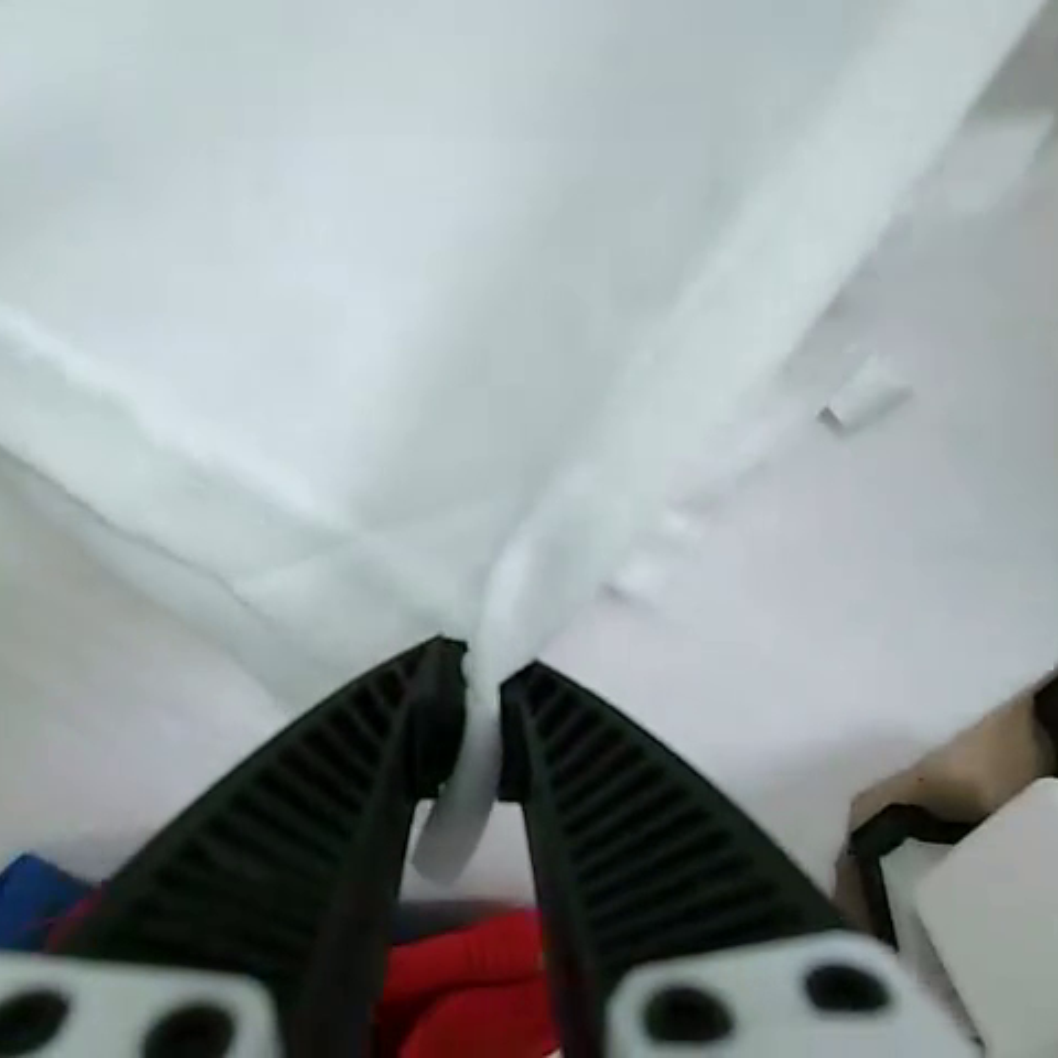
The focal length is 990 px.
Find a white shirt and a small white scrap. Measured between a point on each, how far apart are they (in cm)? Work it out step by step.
White shirt: at (373, 265), depth ≈ 17.1 cm
Small white scrap: at (860, 397), depth ≈ 18.7 cm
Difference across the image ≈ 9.1 cm
Depth difference = 18.7 - 17.1 = 1.6 cm
Distance = √(difference across the image² + depth difference²) = √(9.1² + 1.6²) = 9.2 cm
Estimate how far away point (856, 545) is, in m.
0.202
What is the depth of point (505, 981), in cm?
23.4
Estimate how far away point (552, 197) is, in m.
0.168
